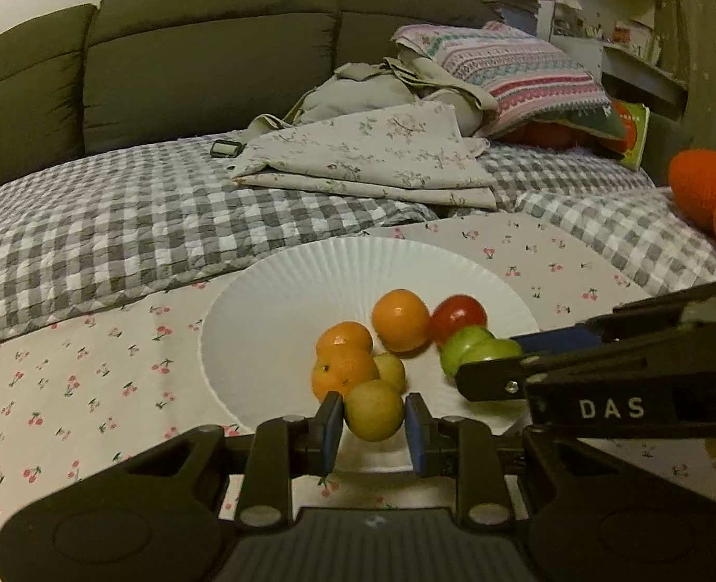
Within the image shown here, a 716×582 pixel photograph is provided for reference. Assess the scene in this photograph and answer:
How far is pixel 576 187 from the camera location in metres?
0.53

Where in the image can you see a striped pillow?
(515, 73)

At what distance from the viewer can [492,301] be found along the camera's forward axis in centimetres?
27.0

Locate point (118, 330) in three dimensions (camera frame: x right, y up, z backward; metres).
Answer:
(-0.201, -0.031, -0.281)

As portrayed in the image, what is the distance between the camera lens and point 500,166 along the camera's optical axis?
0.51m

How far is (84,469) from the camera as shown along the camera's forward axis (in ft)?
0.58

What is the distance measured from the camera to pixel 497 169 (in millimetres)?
499

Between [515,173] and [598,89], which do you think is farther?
[598,89]

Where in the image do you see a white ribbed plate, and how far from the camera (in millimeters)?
[353, 272], 311 millimeters

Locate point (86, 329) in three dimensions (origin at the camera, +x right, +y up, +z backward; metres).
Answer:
(-0.238, -0.030, -0.279)

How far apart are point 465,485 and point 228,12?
0.95 meters

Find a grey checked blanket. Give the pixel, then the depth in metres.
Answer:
(118, 230), 0.325 metres

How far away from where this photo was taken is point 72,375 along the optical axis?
238 millimetres

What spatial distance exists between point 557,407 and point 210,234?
1.082 feet

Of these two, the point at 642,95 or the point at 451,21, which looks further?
the point at 642,95

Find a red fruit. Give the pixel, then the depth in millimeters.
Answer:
(458,314), 229 millimeters

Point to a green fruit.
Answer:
(489, 351)

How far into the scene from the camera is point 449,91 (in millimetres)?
545

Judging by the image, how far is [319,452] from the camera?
10.3 cm

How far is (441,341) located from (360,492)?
10.4 cm

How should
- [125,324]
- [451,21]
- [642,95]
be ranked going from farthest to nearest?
[642,95] → [451,21] → [125,324]

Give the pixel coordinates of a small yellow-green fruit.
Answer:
[390, 372]

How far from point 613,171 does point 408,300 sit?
0.63 meters
